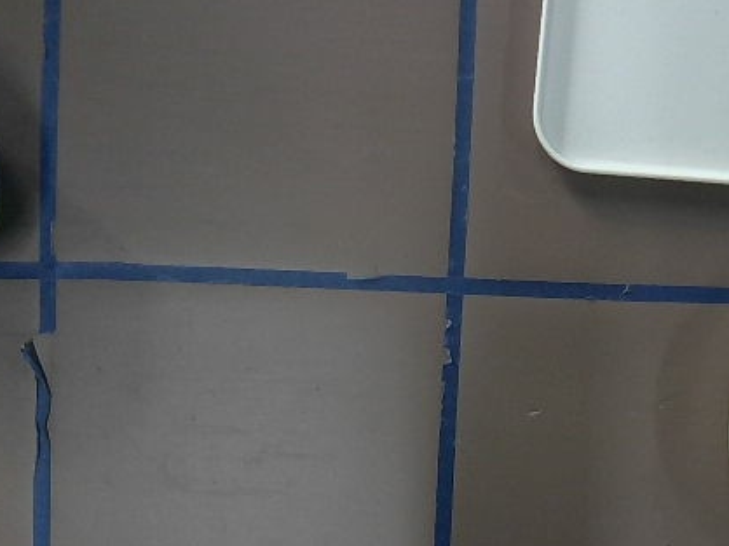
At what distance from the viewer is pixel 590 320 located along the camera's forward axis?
18.68 inches

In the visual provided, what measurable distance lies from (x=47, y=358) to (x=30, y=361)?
11 millimetres

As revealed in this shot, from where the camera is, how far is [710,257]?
471mm

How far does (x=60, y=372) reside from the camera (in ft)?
1.608

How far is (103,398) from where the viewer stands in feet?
1.603

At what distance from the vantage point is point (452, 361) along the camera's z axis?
479mm

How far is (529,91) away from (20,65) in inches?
11.80

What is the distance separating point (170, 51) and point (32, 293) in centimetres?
16.5

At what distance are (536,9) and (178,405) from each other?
1.034ft

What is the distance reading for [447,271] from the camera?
0.479 meters

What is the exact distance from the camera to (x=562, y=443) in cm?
47.5

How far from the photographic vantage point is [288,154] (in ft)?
1.589

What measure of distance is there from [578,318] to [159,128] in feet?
0.892

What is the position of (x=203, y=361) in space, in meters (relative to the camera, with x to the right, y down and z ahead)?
(-0.096, 0.054, 0.486)

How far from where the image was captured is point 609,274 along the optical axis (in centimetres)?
47.4

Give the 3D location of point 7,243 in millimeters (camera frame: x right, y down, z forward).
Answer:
(-212, -17, 492)

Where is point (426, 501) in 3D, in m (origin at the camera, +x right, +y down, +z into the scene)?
(0.037, 0.138, 0.478)

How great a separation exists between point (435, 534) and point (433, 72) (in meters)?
0.276
